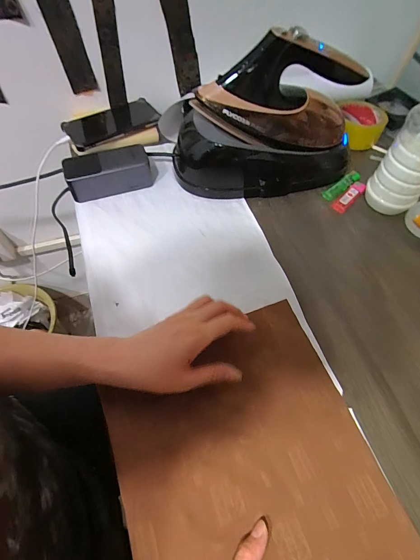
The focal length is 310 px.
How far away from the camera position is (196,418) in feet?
1.11

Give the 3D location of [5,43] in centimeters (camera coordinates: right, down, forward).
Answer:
(-30.9, -35.7, 46.9)

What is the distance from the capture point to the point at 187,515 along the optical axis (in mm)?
299

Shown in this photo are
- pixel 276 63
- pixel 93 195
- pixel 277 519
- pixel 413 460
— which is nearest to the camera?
pixel 277 519

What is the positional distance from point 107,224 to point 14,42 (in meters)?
0.30

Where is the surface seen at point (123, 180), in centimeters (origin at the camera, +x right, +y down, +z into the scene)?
(-13.6, -15.7, 49.1)

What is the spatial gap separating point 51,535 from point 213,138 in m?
0.49

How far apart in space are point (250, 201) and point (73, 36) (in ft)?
1.24

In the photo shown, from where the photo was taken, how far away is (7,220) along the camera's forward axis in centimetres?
72.5

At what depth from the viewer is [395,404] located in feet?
1.21

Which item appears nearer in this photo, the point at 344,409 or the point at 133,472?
the point at 133,472

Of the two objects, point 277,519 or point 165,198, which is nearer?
point 277,519

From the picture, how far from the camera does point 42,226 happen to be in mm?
772

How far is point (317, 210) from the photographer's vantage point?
1.673 ft

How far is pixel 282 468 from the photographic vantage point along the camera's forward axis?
12.50 inches

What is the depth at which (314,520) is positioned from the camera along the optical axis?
0.30m

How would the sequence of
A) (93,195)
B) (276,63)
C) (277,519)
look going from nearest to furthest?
(277,519) < (276,63) < (93,195)

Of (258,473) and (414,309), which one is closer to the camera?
(258,473)

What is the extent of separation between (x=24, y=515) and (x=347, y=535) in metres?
0.28

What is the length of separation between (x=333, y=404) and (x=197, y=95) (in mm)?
431

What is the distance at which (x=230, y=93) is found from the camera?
0.42m

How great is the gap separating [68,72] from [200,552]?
0.69 metres

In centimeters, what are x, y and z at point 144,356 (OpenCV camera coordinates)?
(-6.6, 7.7, 31.1)
